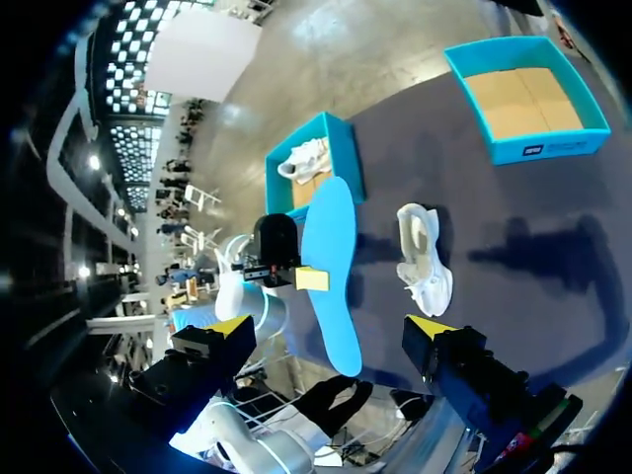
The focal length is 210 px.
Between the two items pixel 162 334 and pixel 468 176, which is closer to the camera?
pixel 468 176

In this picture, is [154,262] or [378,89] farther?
[154,262]

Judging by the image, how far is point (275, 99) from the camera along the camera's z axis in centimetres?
250.6

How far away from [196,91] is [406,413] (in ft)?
23.127

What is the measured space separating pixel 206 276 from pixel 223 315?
3733 millimetres

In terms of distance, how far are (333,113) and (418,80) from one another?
0.896 m

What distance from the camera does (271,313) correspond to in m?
0.439

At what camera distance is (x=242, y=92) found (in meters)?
3.473

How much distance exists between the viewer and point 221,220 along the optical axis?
3867 mm

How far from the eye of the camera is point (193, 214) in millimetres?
5895

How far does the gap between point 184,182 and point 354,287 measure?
283.99 inches

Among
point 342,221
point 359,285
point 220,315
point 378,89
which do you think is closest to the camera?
point 342,221

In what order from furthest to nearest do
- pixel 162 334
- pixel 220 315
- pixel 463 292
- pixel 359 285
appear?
pixel 162 334, pixel 359 285, pixel 463 292, pixel 220 315

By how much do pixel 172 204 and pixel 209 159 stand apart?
2.208 metres

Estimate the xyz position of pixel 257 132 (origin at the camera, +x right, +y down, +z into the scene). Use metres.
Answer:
(-1.148, -1.742, 2.815)

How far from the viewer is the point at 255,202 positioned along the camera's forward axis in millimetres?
2809

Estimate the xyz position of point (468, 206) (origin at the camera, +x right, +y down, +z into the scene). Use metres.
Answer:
(0.347, -0.090, 0.431)

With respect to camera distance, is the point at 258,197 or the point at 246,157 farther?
the point at 246,157

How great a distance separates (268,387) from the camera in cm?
284.0

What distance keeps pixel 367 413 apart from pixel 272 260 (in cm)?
208.3

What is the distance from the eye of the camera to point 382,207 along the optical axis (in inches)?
23.88

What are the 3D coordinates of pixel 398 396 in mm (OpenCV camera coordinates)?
(416, 932, 958)

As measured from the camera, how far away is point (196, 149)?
5.856 m
